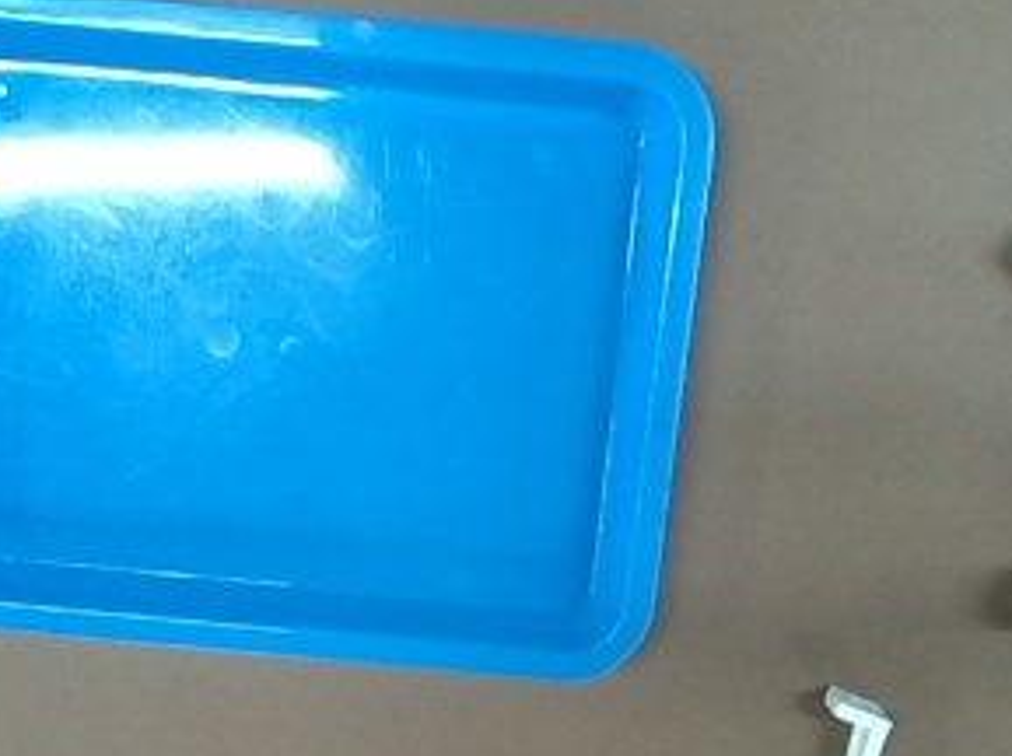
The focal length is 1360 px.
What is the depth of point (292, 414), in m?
0.596
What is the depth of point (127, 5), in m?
0.535
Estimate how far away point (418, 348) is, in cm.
58.9
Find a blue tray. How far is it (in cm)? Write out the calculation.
Pixel: (292, 313)
Endpoints: (252, 648), (309, 17)
Size in the image = √((309 - 252)² + (648 - 17)²) = 634 px
Physical size ≈ 26.0 cm
Depth = focal length · physical size / size in the image = 1360 · 26.0 / 634 = 55.8 cm
